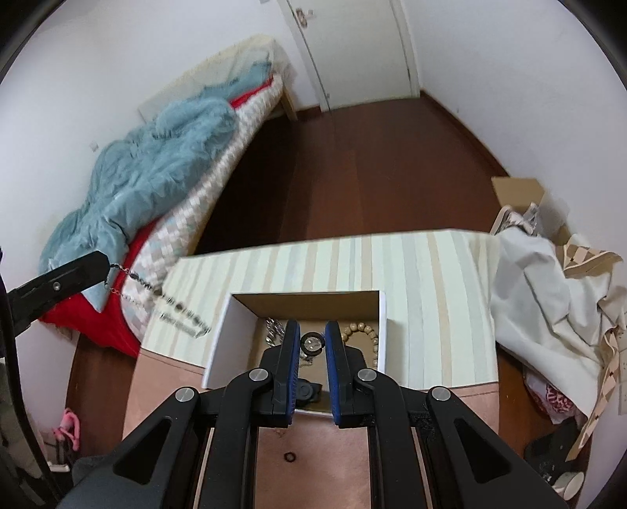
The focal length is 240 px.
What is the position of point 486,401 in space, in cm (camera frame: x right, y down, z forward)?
(18.9, 14.7, 17.9)

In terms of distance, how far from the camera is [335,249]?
361 millimetres

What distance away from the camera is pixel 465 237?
0.995 ft

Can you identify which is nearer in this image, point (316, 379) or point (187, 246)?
point (316, 379)

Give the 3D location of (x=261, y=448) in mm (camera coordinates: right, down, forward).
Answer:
(-60, 219, 225)

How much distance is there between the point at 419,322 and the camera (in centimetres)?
26.2

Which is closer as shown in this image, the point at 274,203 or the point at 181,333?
the point at 181,333

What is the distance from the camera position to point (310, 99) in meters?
1.834

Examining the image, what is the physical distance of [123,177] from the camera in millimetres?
897

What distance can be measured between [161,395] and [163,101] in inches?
102.65

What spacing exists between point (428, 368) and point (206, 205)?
0.698 meters

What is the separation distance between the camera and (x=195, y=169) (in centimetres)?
65.1

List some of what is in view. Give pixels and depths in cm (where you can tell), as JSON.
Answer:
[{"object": "open white cardboard box", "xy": [220, 341], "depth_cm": 25.0}, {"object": "silver chain necklace", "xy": [169, 304]}, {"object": "pink table", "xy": [165, 392]}, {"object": "beaded bracelet", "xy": [363, 333]}, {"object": "teal duvet", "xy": [157, 165], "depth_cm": 64.9}, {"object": "striped mat", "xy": [412, 266], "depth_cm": 30.5}]

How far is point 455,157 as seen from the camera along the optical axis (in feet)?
3.464

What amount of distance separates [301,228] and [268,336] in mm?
798

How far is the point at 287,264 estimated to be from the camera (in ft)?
1.228

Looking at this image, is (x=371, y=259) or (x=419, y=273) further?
(x=371, y=259)

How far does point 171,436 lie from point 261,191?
55.37 inches
